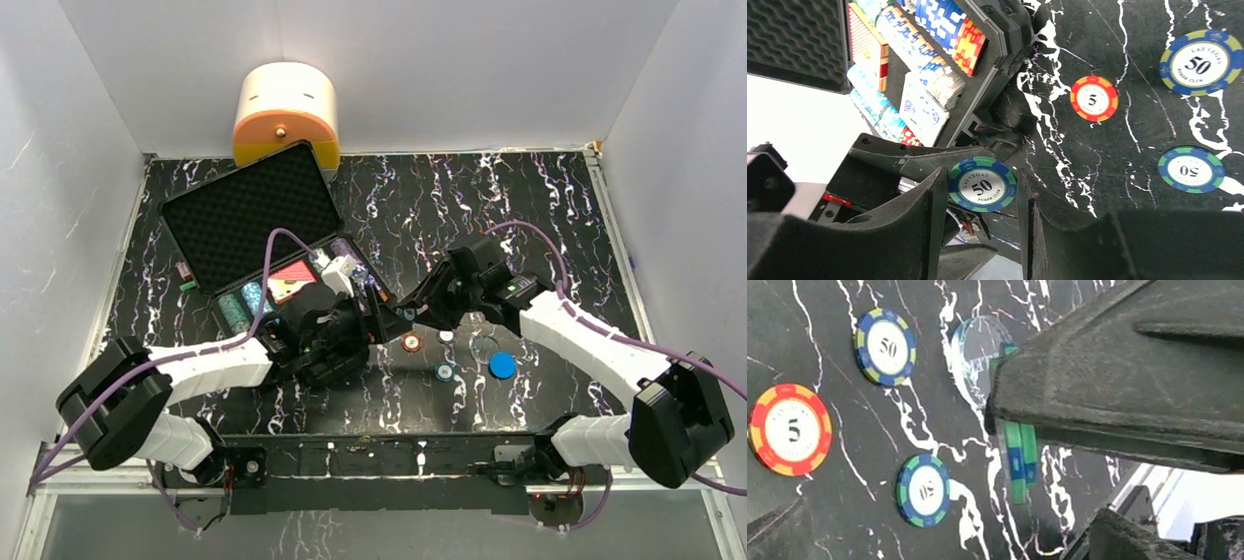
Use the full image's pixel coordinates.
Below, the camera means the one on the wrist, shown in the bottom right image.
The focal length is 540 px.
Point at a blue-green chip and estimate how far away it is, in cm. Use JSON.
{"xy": [923, 490], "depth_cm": 29.5}
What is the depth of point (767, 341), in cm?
22.8
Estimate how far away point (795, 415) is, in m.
0.23
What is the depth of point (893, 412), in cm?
28.2
